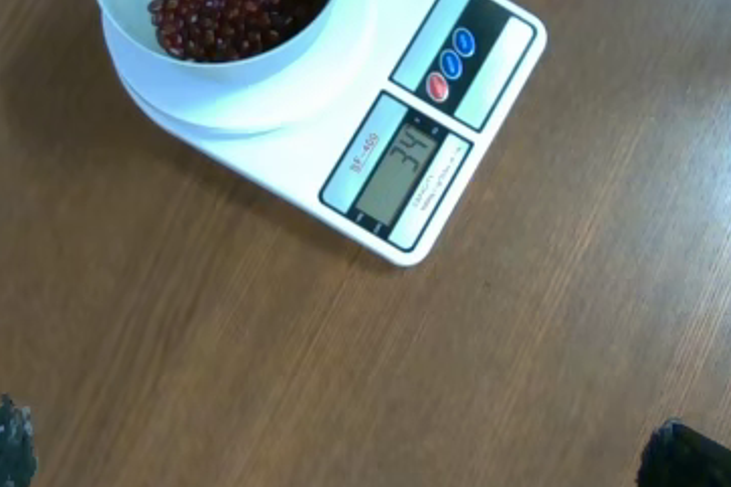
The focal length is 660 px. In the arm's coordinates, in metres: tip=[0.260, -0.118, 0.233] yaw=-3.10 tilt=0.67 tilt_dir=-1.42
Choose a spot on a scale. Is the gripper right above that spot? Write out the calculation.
Scale: pixel (366, 144)
Where the gripper would land: (384, 389)
Offset right in the picture ≈ -0.008 m
Offset up in the picture ≈ 0.123 m
Picture right, in the arm's axes = (cos(yaw), sin(yaw)) = (cos(-3.10), sin(-3.10)) = (-0.999, -0.042)
Picture up, in the arm's axes = (-sin(yaw), cos(yaw)) = (0.042, -0.999)
Move = offset right × picture right + offset up × picture up = -0.008 × (-0.999, -0.042) + 0.123 × (0.042, -0.999) = (0.013, -0.123) m
New position = tip + move = (0.260, -0.118) + (0.013, -0.123) = (0.273, -0.241) m
Length of the move = √(0.013² + (-0.123)²) = 0.124 m
Lined up (within 0.02 m)? 0.124 ≥ 0.02, so no
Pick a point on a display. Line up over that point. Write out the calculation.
Display: pixel (410, 150)
Where the gripper would land: (384, 389)
Offset right in the picture ≈ 0.015 m
Offset up in the picture ≈ 0.120 m
Picture right, in the arm's axes = (cos(yaw), sin(yaw)) = (cos(-3.10), sin(-3.10)) = (-0.999, -0.042)
Picture up, in the arm's axes = (-sin(yaw), cos(yaw)) = (0.042, -0.999)
Move = offset right × picture right + offset up × picture up = 0.015 × (-0.999, -0.042) + 0.120 × (0.042, -0.999) = (-0.010, -0.121) m
New position = tip + move = (0.260, -0.118) + (-0.010, -0.121) = (0.250, -0.239) m
Length of the move = √((-0.010)² + (-0.121)²) = 0.121 m
Lined up to begin with (within 0.02 m)? 0.121 ≥ 0.02, so no
